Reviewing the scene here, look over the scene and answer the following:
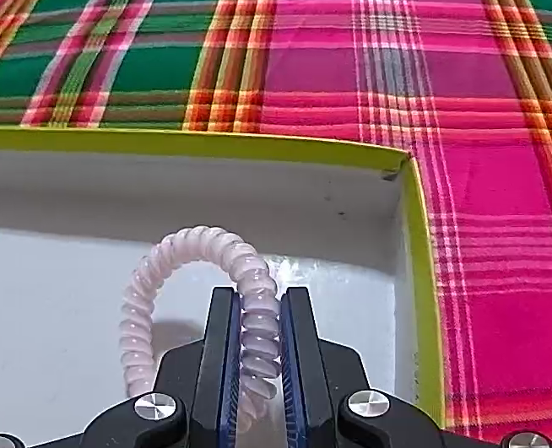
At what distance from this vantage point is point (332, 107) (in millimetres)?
205

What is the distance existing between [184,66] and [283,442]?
163mm

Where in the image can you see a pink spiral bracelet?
[165,275]

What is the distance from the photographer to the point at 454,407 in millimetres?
137

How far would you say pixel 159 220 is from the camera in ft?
0.566

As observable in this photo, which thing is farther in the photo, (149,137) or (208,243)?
(149,137)

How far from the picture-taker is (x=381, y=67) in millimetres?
218

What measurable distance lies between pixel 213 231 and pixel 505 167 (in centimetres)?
11.7

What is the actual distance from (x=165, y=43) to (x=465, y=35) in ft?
0.481

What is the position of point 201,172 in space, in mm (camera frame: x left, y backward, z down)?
(23, -161, -16)

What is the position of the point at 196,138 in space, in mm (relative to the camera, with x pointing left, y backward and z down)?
(24, -156, -26)

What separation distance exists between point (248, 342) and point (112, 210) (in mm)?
82

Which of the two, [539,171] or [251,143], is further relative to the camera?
[539,171]

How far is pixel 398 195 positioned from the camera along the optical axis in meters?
0.154

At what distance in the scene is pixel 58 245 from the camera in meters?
0.169

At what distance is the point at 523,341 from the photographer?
0.479 feet

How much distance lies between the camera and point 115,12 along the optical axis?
0.830 ft

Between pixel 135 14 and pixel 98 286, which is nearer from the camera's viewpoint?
pixel 98 286
